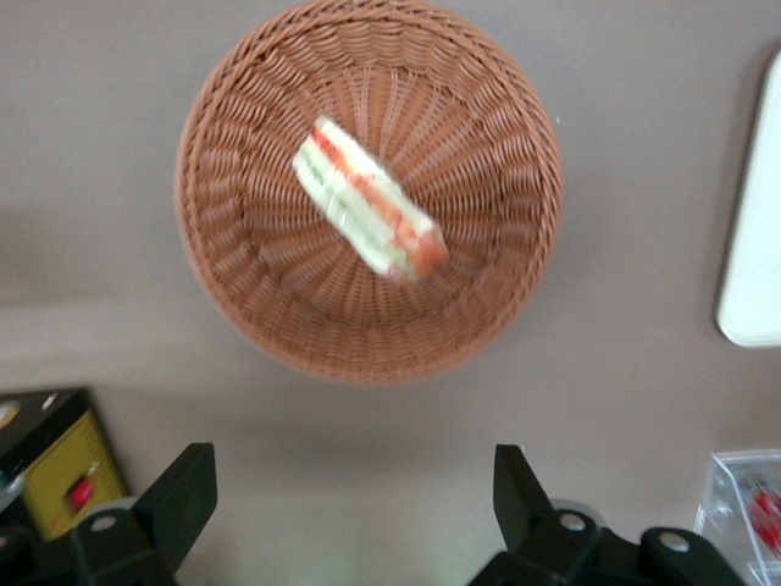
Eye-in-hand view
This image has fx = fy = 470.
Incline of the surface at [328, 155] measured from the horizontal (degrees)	49
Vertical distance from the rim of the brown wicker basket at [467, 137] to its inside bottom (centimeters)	4.7
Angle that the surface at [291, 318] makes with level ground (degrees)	62
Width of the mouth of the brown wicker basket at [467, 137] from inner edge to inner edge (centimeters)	27.5
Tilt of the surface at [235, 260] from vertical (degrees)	28
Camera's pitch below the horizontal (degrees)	69
